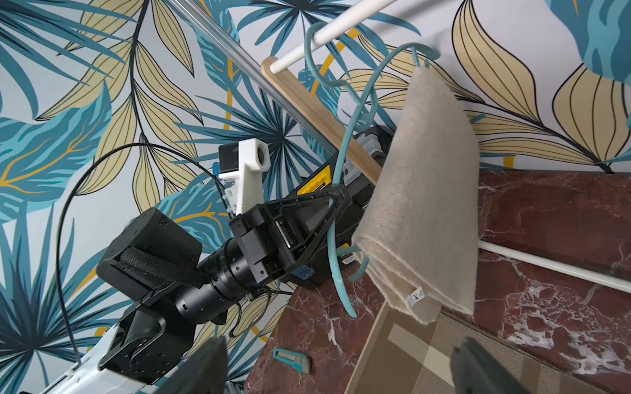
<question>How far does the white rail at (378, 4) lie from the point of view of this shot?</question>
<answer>0.202 m from the camera.</answer>
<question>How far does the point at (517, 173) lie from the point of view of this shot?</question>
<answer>0.529 m from the camera.</answer>
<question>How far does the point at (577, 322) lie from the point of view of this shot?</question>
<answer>0.361 m from the camera.</answer>
